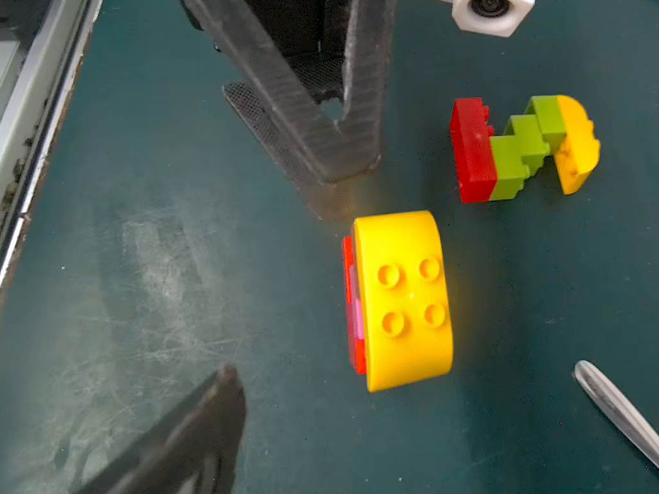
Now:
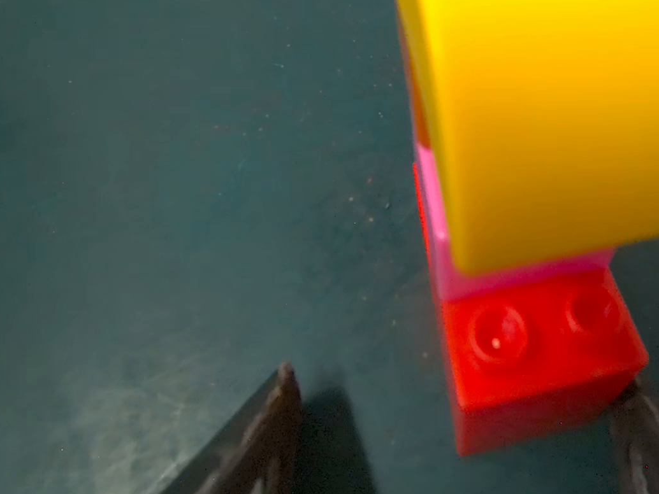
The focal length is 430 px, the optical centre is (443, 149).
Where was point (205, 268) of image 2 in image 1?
[252, 245]
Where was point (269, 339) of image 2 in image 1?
[273, 286]
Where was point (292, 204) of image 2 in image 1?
[295, 224]
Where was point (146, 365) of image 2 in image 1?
[224, 282]
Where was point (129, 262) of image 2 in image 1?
[220, 232]
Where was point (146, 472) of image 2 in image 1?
[220, 322]
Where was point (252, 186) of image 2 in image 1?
[279, 208]
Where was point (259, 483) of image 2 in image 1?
on the gripper
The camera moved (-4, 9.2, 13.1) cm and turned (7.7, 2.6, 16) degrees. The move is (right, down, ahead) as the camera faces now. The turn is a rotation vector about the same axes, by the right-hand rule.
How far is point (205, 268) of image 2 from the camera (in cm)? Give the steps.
Match in image 1: (252, 245)
Lens distortion: small, but non-square pixels can throw off triangulation
Estimated depth ~ 11.9 cm
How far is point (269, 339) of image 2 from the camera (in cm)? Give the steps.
Match in image 1: (273, 286)
Lens distortion: small, but non-square pixels can throw off triangulation
Estimated depth ~ 10.7 cm
